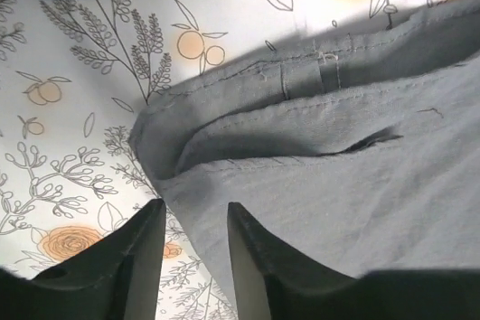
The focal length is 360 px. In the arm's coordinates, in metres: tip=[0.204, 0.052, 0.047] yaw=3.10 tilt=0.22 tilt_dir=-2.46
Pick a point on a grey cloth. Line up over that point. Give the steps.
Grey cloth: at (352, 143)
Going straight down, the gripper lands at: (189, 182)
Gap right in the image ≈ 0.078 m
Gap up in the image ≈ 0.012 m
Image right, in the arm's axes = (cos(yaw), sin(yaw)) = (cos(3.10), sin(3.10)) = (-0.999, 0.042)
Image up, in the arm's axes = (-sin(yaw), cos(yaw)) = (-0.042, -0.999)
Move = gap right × image right + gap up × image up = 0.078 × (-0.999, 0.042) + 0.012 × (-0.042, -0.999) = (-0.078, -0.009) m
Target = tip + move = (0.204, 0.052) + (-0.078, -0.009) = (0.126, 0.043) m
Length of the move = √((-0.078)² + (-0.009)²) = 0.079 m
Lined up before moving (within 0.02 m)? 0.079 ≥ 0.02, so no
